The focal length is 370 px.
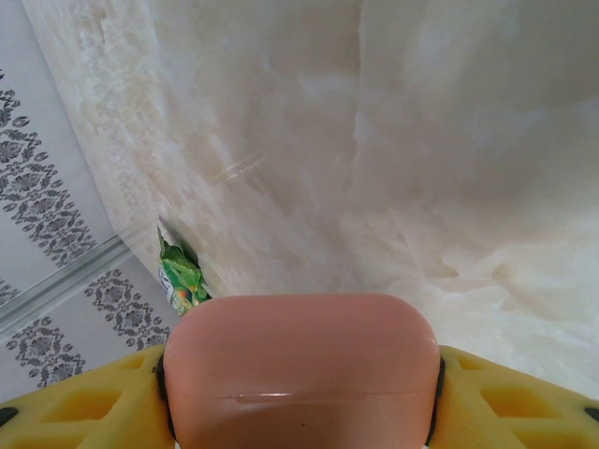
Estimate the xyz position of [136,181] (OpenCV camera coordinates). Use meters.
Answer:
(-0.155, -0.045, 0.348)

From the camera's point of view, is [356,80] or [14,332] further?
[14,332]

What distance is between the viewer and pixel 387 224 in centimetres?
13.6

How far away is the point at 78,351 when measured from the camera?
2.027 feet

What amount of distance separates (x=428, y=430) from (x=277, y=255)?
0.156 meters

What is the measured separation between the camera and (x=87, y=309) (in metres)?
0.647

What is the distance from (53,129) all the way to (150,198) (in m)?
0.148

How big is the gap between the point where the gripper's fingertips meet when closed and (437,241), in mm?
63

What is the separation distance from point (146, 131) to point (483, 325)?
234 mm

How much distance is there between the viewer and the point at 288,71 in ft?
0.412

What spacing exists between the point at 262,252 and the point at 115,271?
1.825 feet

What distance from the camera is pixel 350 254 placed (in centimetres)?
16.6

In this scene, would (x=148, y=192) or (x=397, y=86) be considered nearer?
(x=397, y=86)

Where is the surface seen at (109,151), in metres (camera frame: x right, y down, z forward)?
(-0.182, -0.074, 0.351)

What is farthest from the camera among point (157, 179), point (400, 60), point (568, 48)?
point (157, 179)

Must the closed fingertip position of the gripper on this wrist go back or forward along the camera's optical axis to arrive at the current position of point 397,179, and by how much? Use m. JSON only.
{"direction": "forward", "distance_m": 0.027}

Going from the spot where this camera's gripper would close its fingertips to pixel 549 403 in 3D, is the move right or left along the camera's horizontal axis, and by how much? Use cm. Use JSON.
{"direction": "right", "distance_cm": 4.3}

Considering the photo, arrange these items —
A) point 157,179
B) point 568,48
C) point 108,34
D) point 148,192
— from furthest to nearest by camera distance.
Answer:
point 148,192, point 157,179, point 108,34, point 568,48

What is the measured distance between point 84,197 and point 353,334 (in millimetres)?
557

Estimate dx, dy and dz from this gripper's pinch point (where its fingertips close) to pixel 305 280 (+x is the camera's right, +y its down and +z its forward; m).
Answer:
(0.003, -0.005, 0.122)

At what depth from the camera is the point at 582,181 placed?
0.082m

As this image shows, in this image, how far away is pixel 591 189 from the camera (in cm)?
8.1

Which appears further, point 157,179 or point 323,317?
point 157,179

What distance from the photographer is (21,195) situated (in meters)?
0.434

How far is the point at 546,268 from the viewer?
0.101m

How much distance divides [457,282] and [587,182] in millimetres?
56

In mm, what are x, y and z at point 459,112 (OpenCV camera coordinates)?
(40, -29, 92)
